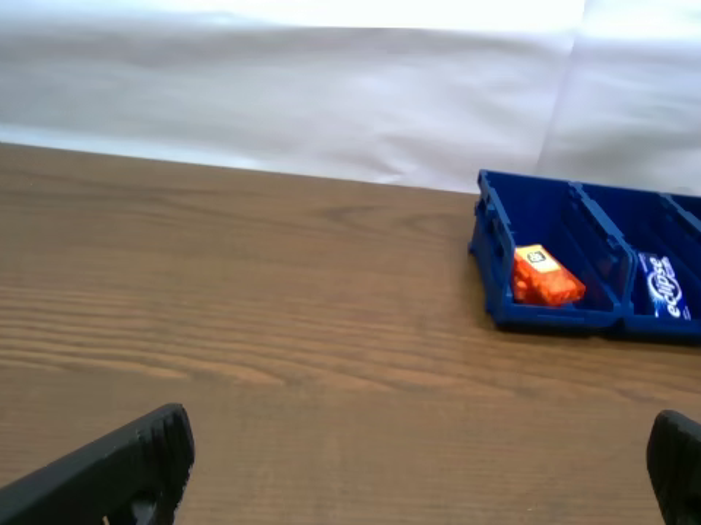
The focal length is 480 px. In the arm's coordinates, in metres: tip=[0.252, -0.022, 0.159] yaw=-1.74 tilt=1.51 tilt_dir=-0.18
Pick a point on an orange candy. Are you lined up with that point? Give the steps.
Orange candy: at (545, 285)
Going straight down, the gripper lands: below the picture
Gap right in the picture: about 0.112 m
Gap up in the picture: about 0.265 m
Picture right, in the arm's axes = (cos(yaw), sin(yaw)) = (cos(-1.74), sin(-1.74)) = (-0.168, -0.986)
Picture up, in the arm's axes = (-sin(yaw), cos(yaw)) = (0.986, -0.168)
Move = gap right * picture right + gap up * picture up = 0.112 * (-0.168, -0.986) + 0.265 * (0.986, -0.168) = (0.242, -0.155) m
New position = tip + move = (0.252, -0.022) + (0.242, -0.155) = (0.494, -0.177) m
Distance to move = sqrt(0.242^2 + (-0.155)^2) = 0.287 m
Lined up (within 0.02 m)? 0.287 >= 0.02, so no
